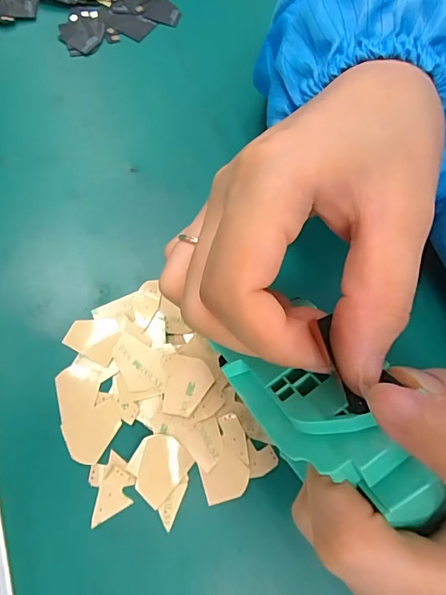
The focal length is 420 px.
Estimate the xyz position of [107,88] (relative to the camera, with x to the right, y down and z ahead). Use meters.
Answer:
(-0.087, -0.158, 0.287)

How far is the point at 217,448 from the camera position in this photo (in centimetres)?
23.4

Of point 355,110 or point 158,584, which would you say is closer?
point 355,110

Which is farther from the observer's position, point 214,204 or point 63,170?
point 63,170

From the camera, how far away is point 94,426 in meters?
0.225

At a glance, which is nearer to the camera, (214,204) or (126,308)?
(214,204)

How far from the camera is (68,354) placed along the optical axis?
0.759 ft

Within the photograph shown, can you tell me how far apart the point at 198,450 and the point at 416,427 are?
13.8cm

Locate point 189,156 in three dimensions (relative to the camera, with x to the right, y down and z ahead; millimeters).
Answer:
(-25, -99, 280)

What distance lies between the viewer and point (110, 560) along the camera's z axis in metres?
0.213

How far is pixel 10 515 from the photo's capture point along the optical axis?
0.687 ft

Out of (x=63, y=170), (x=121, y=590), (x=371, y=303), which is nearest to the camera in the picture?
(x=371, y=303)

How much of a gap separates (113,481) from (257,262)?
6.20 inches

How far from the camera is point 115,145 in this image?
274mm

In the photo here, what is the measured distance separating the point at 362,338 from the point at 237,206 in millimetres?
51

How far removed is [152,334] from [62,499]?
0.298ft

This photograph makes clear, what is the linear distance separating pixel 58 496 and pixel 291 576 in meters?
0.116

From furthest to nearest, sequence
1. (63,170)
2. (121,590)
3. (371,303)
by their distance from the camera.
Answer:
(63,170) > (121,590) > (371,303)

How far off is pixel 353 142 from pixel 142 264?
157 mm

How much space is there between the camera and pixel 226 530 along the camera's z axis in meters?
0.228

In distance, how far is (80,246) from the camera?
0.251 m

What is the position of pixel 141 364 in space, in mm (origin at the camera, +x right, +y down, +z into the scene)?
(-47, 34, 234)

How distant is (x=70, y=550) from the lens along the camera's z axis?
21.0cm
